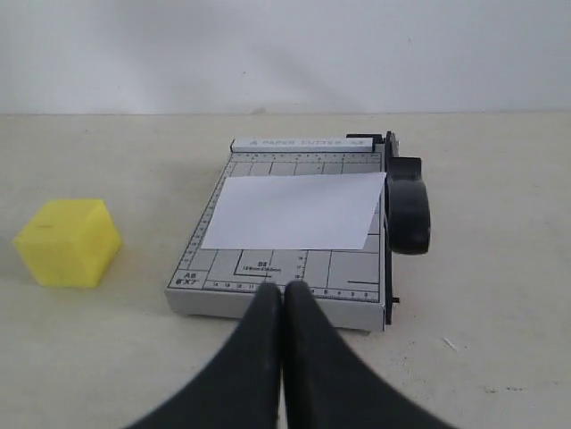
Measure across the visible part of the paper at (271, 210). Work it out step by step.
Real size ~ 15.5 cm
Edge pixels: (214, 210), (374, 210)
Apparent size = 374 - 214 = 160 px
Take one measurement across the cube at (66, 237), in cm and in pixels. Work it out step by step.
Real size ~ 8.5 cm
Edge pixels: (66, 199), (66, 286)
Apparent size = 286 - 199 = 87 px
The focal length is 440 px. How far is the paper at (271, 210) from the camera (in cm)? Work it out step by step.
Depth = focal length * real size / apparent size = 440 * 15.5 / 160 = 42.6 cm
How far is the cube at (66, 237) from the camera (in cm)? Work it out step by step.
Depth = focal length * real size / apparent size = 440 * 8.5 / 87 = 43.0 cm
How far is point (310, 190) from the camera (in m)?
0.44
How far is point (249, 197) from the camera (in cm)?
44.6
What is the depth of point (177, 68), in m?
0.64
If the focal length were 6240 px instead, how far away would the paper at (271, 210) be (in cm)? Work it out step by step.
Depth = focal length * real size / apparent size = 6240 * 15.5 / 160 = 604.5 cm
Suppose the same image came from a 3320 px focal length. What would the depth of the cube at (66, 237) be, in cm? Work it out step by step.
Depth = focal length * real size / apparent size = 3320 * 8.5 / 87 = 324.4 cm
